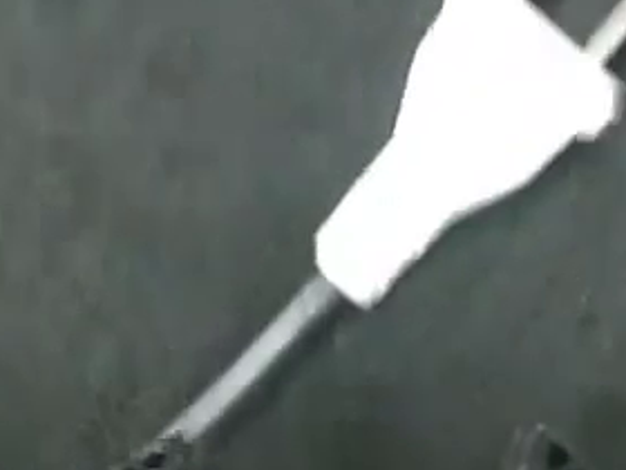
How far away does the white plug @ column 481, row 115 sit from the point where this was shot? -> Around 13.0 cm.
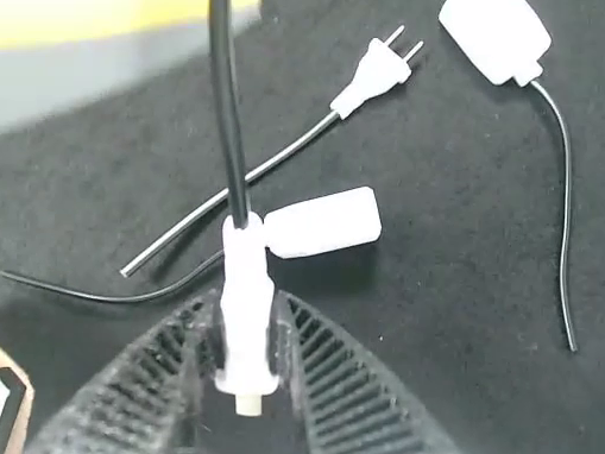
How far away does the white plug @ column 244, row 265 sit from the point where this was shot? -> Around 12.6 cm.
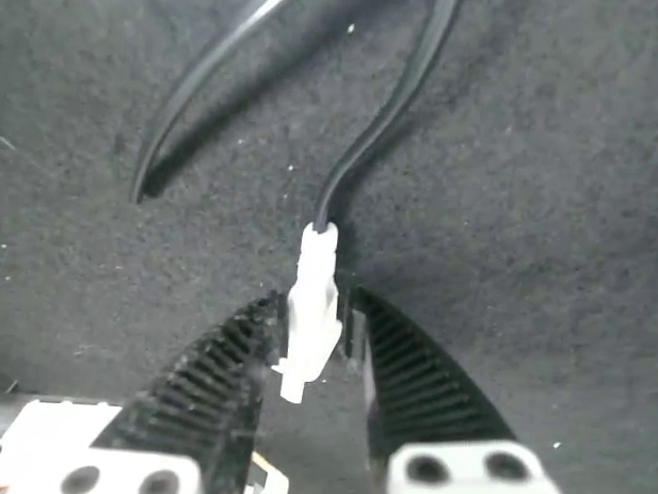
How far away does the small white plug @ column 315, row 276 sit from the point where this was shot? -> Around 11.6 cm.
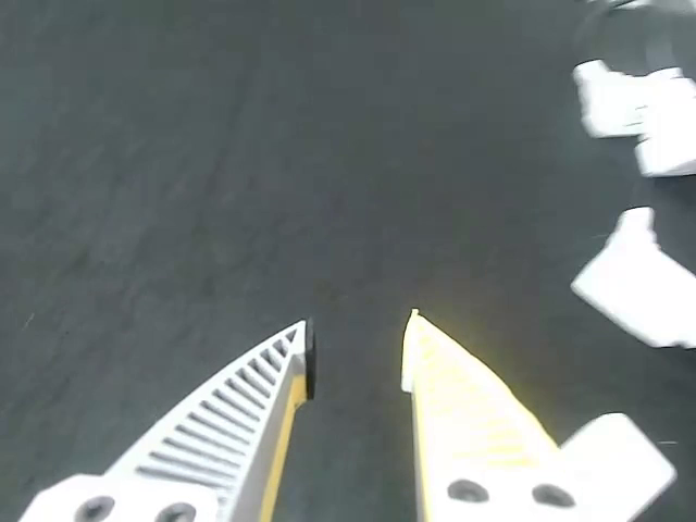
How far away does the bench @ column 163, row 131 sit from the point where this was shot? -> Around 29.6 cm.
